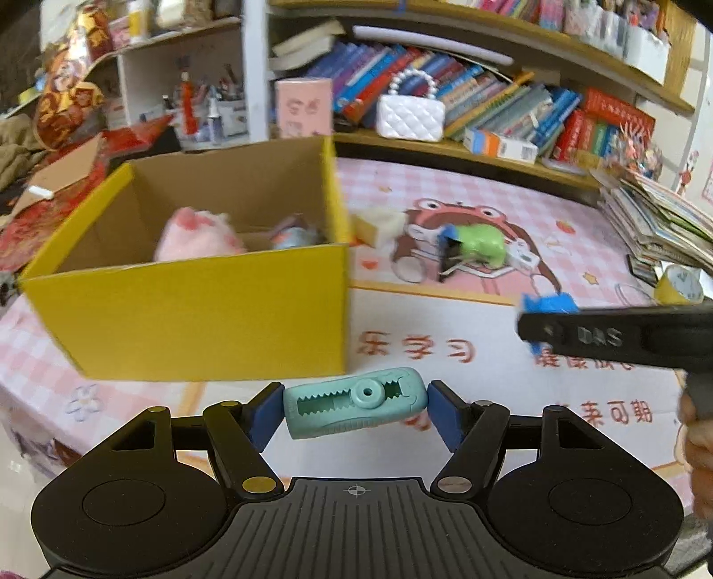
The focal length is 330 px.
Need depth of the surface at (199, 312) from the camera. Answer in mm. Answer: Its depth is about 180 millimetres.
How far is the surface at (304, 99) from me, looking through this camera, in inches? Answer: 16 inches.
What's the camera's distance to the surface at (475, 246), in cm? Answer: 33 centimetres.
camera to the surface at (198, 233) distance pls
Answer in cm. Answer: It's roughly 25 centimetres from the lens.
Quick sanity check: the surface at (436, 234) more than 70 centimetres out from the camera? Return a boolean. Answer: False
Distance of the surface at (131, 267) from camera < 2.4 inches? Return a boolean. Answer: False
